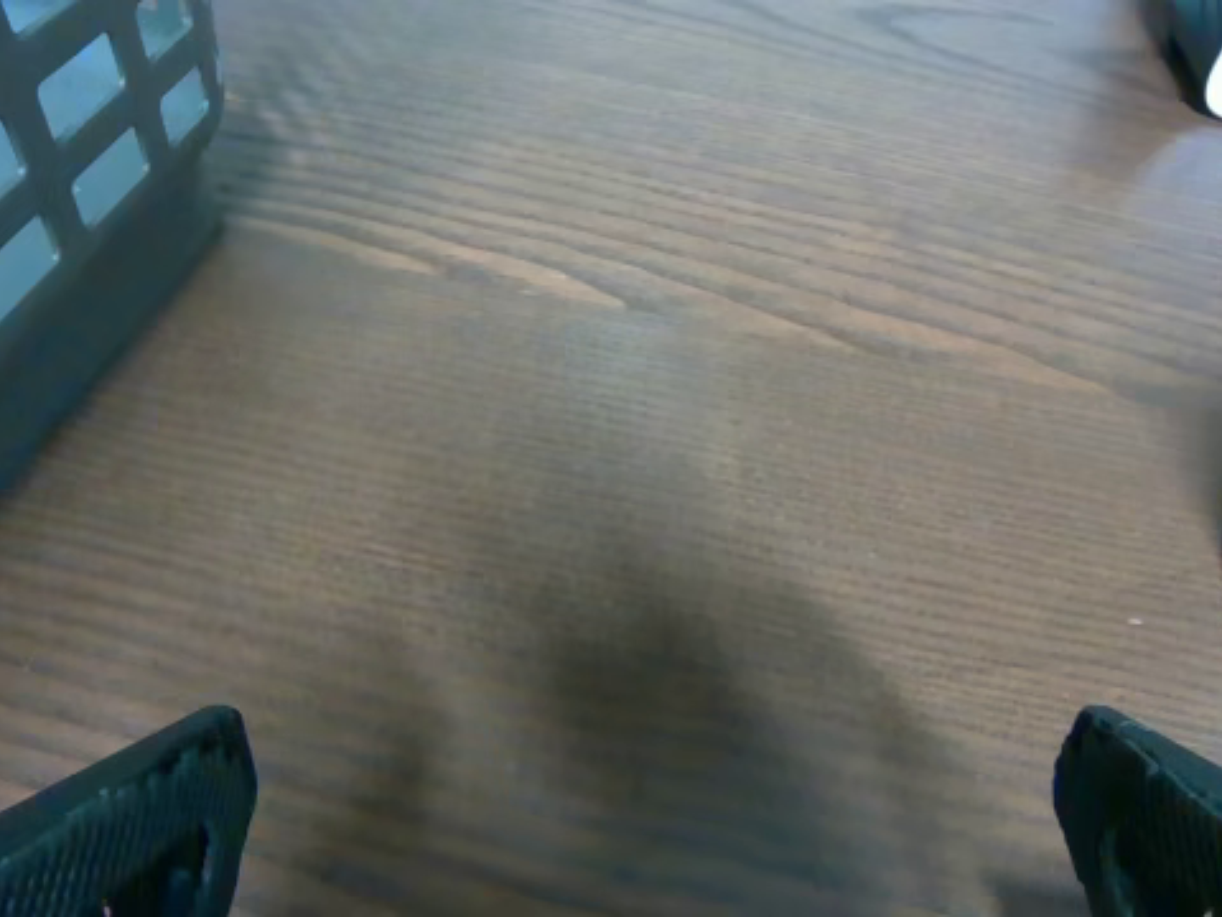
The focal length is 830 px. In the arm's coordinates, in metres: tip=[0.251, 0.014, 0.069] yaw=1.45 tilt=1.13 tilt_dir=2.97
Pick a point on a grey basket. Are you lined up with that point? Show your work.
Grey basket: at (26, 110)
Spot straight below the gripper: (593, 893)
Error right in the image ≈ -0.122 m
Error up in the image ≈ 0.117 m
Image right, in the arm's axes = (cos(yaw), sin(yaw)) = (cos(1.45), sin(1.45)) = (0.121, 0.993)
Image up, in the arm's axes = (-sin(yaw), cos(yaw)) = (-0.993, 0.121)
Move = error right × image right + error up × image up = -0.122 × (0.121, 0.993) + 0.117 × (-0.993, 0.121) = (-0.131, -0.107) m
New position = tip + move = (0.251, 0.014) + (-0.131, -0.107) = (0.120, -0.093) m
Length of the move = √((-0.131)² + (-0.107)²) = 0.169 m
Lined up (within 0.02 m)? 0.169 ≥ 0.02, so no
